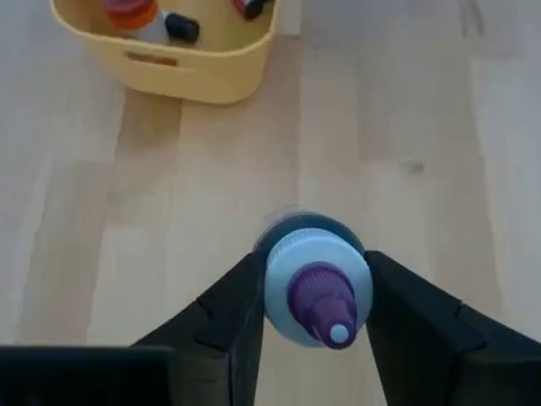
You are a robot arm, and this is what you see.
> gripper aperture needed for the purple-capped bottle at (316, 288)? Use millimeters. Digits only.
18
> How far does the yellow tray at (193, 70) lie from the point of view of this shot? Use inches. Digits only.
10.1
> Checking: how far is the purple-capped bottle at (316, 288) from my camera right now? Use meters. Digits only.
0.085
